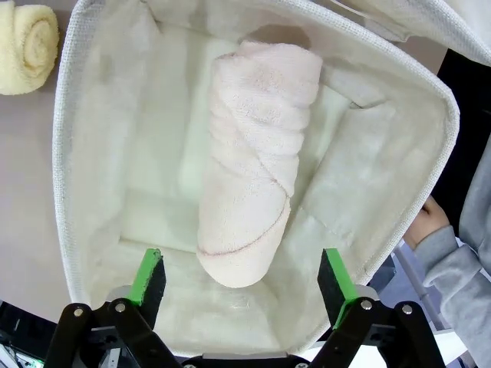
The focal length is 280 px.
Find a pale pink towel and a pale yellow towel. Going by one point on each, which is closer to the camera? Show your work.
Pale pink towel: at (253, 152), depth ~ 18.2 cm
Pale yellow towel: at (28, 47), depth ~ 13.8 cm
Comparison: 13.8 < 18.2
Closer to the camera: pale yellow towel
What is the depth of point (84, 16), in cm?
9.2
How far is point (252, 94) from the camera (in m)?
0.163
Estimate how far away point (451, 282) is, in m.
0.331
